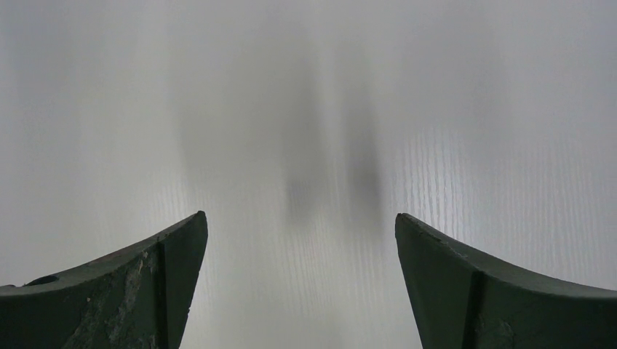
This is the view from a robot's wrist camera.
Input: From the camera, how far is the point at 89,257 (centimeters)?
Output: Close to 27.7 centimeters.
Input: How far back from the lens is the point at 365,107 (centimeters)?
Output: That's 23.5 centimeters.
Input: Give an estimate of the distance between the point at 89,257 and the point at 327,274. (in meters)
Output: roughly 0.211 meters
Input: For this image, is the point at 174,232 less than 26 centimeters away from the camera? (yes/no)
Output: Yes
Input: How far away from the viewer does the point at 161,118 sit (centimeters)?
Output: Close to 26.1 centimeters.
